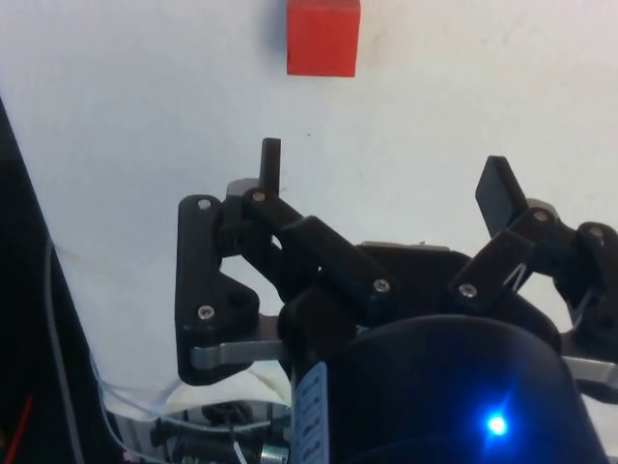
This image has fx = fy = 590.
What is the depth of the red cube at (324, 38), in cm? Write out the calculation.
Physical size ~ 5.0 cm
Opposite edges: (285, 38), (358, 38)
Size in the image = 358 - 285 = 73 px
Depth = focal length * physical size / size in the image = 590 * 5.0 / 73 = 40.4 cm
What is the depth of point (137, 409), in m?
0.836
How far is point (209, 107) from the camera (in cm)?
50.0
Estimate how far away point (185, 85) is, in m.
0.485
